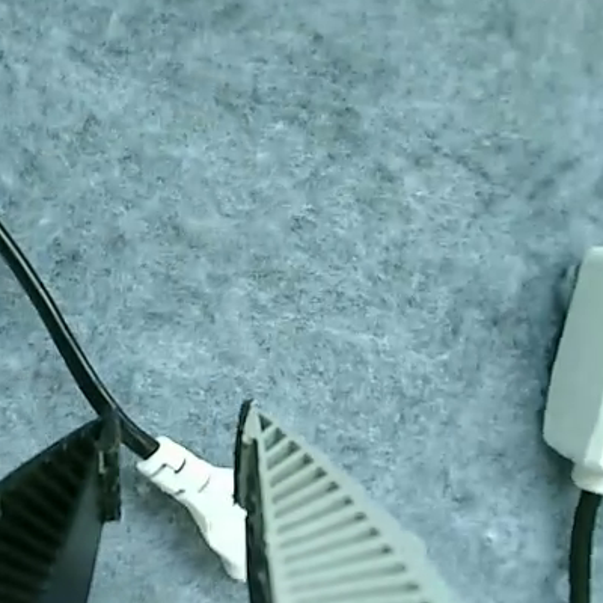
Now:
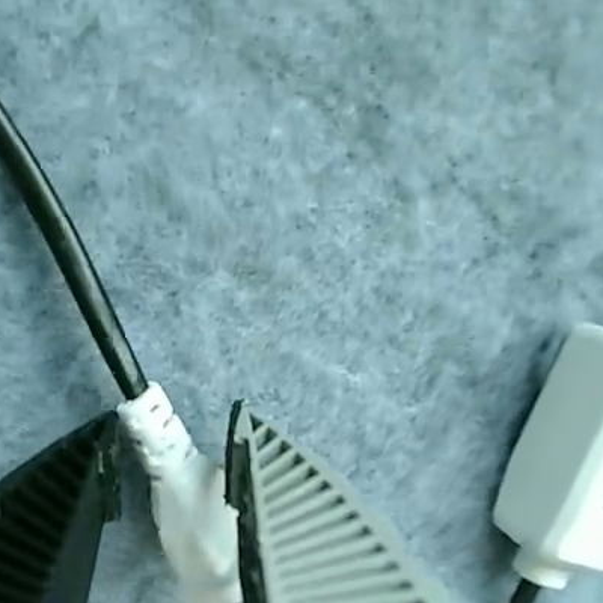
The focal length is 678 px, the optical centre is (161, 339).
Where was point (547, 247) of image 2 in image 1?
[545, 185]
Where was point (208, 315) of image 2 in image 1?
[238, 317]
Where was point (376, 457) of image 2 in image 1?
[418, 404]
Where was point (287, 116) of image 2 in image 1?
[268, 141]
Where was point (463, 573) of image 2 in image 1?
[530, 489]
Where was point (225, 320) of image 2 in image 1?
[254, 317]
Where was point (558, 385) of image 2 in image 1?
[579, 307]
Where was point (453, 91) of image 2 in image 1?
[413, 76]
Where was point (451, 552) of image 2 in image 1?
[512, 473]
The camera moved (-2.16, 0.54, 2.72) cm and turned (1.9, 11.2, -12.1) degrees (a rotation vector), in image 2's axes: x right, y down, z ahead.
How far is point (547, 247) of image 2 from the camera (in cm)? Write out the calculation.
In image 1: (545, 185)
Lens distortion: small
Without the rotation = (545, 185) rotated by (-1.9, -11.2, 12.1) degrees = (404, 284)
Parallax in x = 404 − 547 = -143 px
Pixels from centre = 404 − 161 = 243 px
Depth = (focal length × move right − pixels from centre × move ahead) / parallax = (678 × (-2.16) − 243 × 2.72) / (-143) = (-1464.48 − 660.96) / (-143) = -2125.44 / (-143) = 14.9 cm
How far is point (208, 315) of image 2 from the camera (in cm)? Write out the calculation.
In image 1: (238, 317)
Lens distortion: small
Without the rotation = (238, 317) rotated by (-1.9, -11.2, 12.1) degrees = (107, 342)
Parallax in x = 107 − 208 = -101 px
Pixels from centre = 107 − 161 = -54 px
Depth = (focal length × move right − pixels from centre × move ahead) / parallax = (678 × (-2.16) − (-54) × 2.72) / (-101) = (-1464.48 − (-146.88)) / (-101) = -1317.6 / (-101) = 13.0 cm
